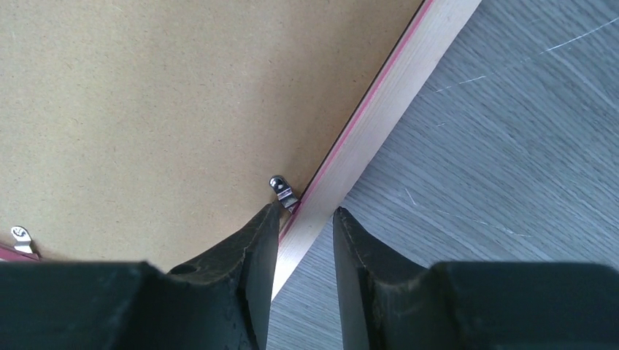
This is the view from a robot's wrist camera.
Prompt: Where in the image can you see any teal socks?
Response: Teal socks not found

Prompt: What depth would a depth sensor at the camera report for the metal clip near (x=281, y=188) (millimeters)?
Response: 147 millimetres

